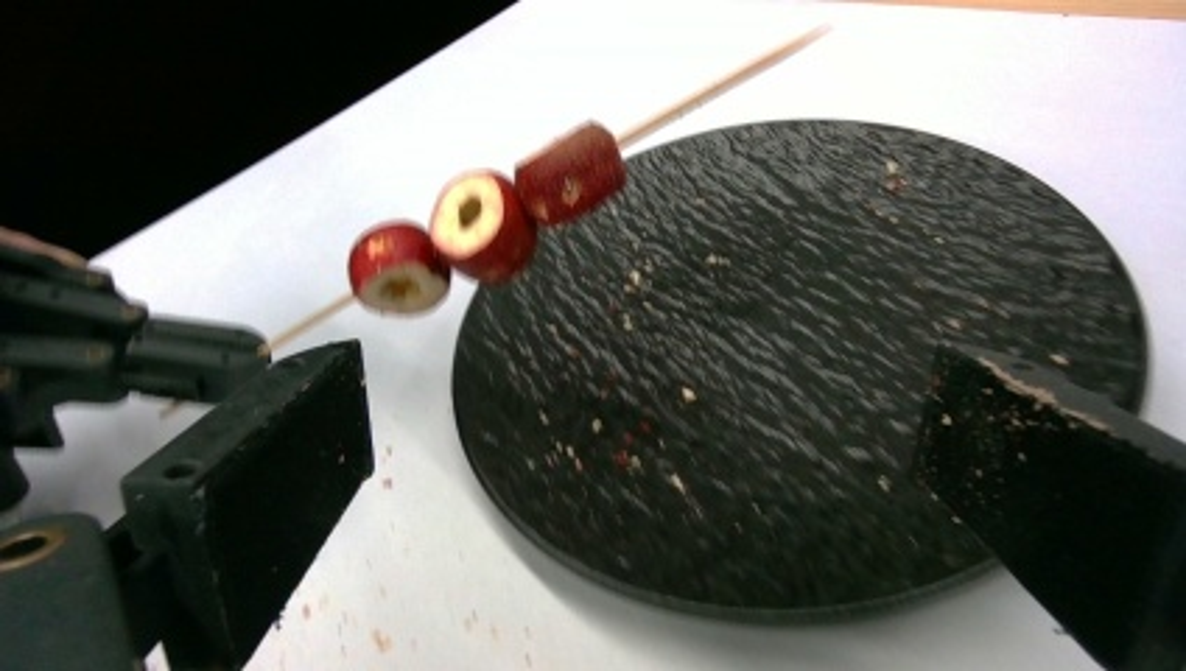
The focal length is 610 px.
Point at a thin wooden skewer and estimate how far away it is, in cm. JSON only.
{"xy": [804, 40], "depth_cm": 34.6}
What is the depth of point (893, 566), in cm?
13.7
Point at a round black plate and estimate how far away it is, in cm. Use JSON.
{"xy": [695, 367], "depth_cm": 20.6}
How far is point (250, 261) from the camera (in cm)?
36.0
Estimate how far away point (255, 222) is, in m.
0.395
